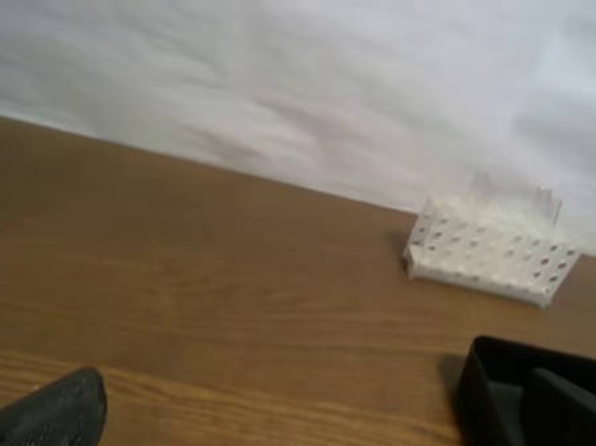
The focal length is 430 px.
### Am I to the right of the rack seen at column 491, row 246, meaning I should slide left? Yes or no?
No.

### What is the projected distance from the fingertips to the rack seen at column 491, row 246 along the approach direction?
Roughly 37.6 cm.

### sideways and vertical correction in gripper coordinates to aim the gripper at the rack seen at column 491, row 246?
Right: 18.6 cm, down: 15.4 cm.

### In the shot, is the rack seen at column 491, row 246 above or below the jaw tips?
Above.

